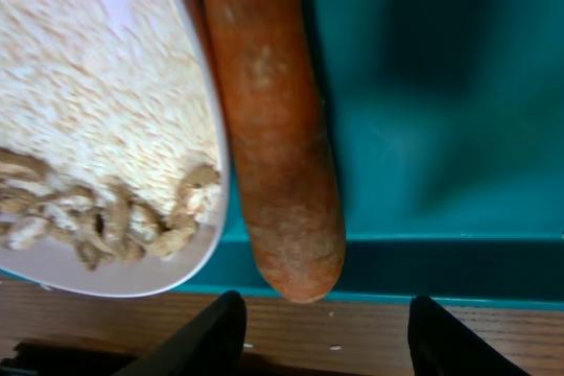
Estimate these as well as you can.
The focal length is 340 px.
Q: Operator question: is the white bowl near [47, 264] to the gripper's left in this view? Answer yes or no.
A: Yes.
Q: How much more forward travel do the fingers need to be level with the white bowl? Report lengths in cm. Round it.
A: ~5 cm.
